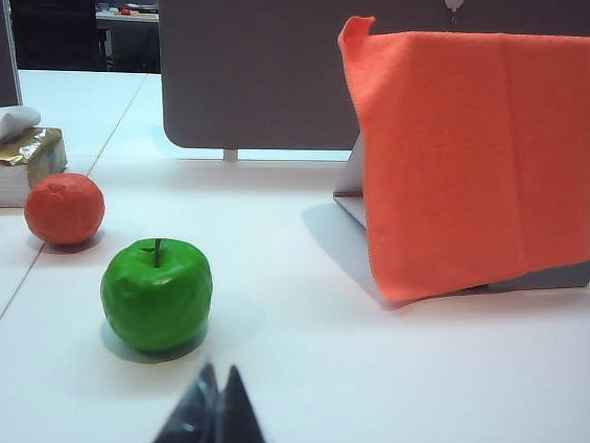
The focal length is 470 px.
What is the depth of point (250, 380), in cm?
33.2
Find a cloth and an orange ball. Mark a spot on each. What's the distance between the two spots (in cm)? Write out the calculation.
Cloth: pixel (475, 120), depth ≈ 41.9 cm
Orange ball: pixel (64, 209), depth ≈ 44.6 cm
Gap in the image plane ≈ 38.2 cm
Depth gap = 44.6 - 41.9 = 2.7 cm
Straight-line distance = √(gap in the image plane² + depth gap²) = √(38.2² + 2.7²) = 38.3 cm
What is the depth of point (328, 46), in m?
0.680
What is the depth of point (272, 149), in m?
0.803
